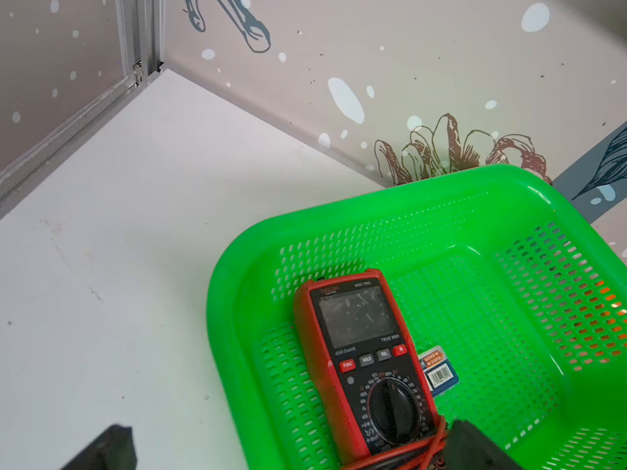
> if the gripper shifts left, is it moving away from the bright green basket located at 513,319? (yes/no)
yes
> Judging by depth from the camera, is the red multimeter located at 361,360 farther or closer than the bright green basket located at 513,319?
closer
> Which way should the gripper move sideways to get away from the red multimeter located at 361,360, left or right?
left
